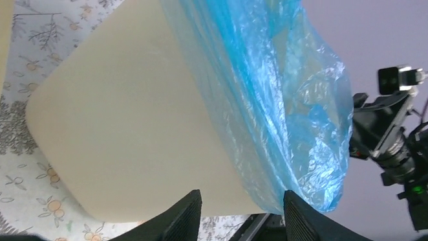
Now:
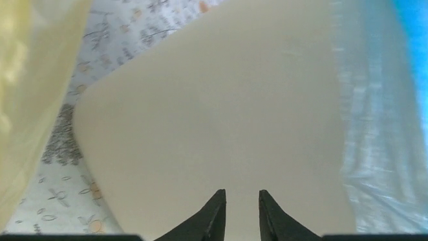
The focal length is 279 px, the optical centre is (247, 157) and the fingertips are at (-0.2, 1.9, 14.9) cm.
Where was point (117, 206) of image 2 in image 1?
[75, 188]
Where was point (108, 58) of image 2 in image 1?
[57, 56]
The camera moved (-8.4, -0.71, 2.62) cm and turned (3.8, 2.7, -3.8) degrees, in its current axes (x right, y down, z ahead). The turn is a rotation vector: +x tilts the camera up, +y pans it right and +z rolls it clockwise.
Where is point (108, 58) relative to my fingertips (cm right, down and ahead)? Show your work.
Same point in image 1: (57, 56)
Lens distortion: small
Without the rotation = (57, 56) rotated by (-3.8, -2.7, 3.8) degrees = (49, 61)
Disparity in x = 49 - 108 = -59 px
Pixels from centre = 49 - 247 = -198 px
Depth = (focal length × move right - pixels from centre × move ahead) / disparity = (279 × (-8.4) - (-198) × 2.62) / (-59) = (-2343.6 - (-518.76)) / (-59) = -1824.84 / (-59) = 30.9 cm
Right of the camera ≈ -15.6 cm
Down from the camera ≈ -11.0 cm
From the fingertips = (right, down, depth) - fingertips = (-15.6, -11.0, 30.9) - (-0.2, 1.9, 14.9) = (-15.4, -12.9, 16.0) cm
Between the fingers? no
